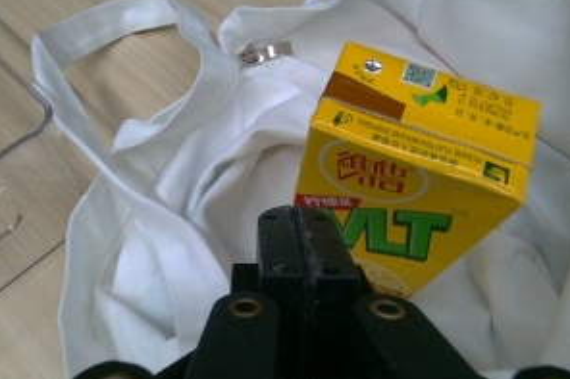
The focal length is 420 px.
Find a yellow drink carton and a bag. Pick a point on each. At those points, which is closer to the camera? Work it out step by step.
Yellow drink carton: at (418, 152), depth ≈ 11.9 cm
Bag: at (545, 299), depth ≈ 18.4 cm
Depths: 11.9 < 18.4
Closer to the camera: yellow drink carton
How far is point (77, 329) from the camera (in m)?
0.160
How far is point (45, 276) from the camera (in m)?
0.215
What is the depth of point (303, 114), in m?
0.220
